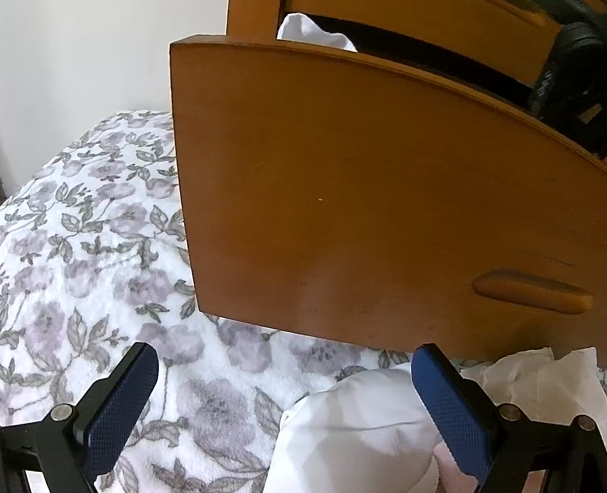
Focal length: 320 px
What's the camera depth reading for the bedding at (77, 238)?
[1] 14 in
[2] 7 in
[1] 14 in
Determine whether the spot at pixel (67, 331) is located at a distance greater than 4 in from the camera.
[1] Yes
[2] No
[1] Yes
Does the gap between the lens and the spot at pixel (248, 421) exceed 20 in?
[1] No
[2] Yes
[1] No
I need to know: is the spot at pixel (316, 68) nearer the camera than the spot at pixel (405, 346) is?
[1] No
[2] Yes
[2] Yes
quick check: the spot at pixel (227, 109) or the spot at pixel (242, 469) closer to cam?
[1] the spot at pixel (242, 469)
[2] the spot at pixel (227, 109)
[2] the spot at pixel (227, 109)
What's the z-distance of the spot at pixel (128, 444) from the camera?
[1] 1 in
[2] 2 in
[3] 8 in
[4] 4 in
[3] 8 in
